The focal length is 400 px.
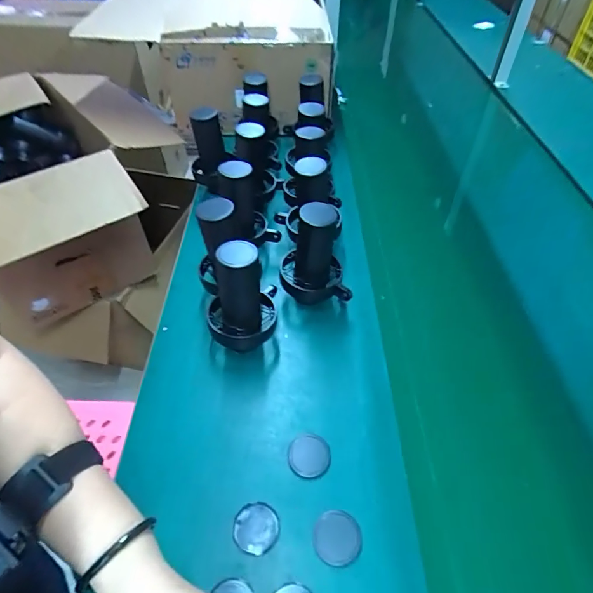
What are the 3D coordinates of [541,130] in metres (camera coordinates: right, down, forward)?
(0.834, -0.564, 1.360)

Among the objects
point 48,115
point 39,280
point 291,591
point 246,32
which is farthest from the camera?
point 48,115

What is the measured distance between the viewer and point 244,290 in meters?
0.600

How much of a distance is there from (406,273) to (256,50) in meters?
0.780

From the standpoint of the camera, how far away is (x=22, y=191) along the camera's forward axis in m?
0.798

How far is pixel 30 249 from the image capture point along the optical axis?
767 millimetres

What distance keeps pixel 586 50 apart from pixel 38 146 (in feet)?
8.640

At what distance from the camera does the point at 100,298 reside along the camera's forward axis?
111.7 centimetres

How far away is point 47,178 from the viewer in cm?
82.4

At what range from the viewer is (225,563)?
420 mm

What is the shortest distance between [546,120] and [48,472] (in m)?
1.659

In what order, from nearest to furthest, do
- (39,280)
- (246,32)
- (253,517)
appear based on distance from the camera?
(253,517) < (246,32) < (39,280)

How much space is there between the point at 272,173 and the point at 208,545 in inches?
27.03

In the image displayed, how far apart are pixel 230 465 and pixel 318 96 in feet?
2.400

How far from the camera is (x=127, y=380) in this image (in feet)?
4.773

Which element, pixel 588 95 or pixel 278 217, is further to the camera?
pixel 588 95

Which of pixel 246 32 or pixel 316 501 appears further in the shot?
pixel 246 32

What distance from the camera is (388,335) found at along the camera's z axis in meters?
1.252

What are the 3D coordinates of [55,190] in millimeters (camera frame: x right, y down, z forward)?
(-493, -216, 819)

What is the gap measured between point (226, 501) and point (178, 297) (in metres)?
0.327

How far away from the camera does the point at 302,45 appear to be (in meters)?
0.911

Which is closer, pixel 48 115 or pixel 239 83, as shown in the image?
pixel 239 83

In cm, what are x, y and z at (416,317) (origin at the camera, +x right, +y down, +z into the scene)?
(37.1, 6.6, 124.3)
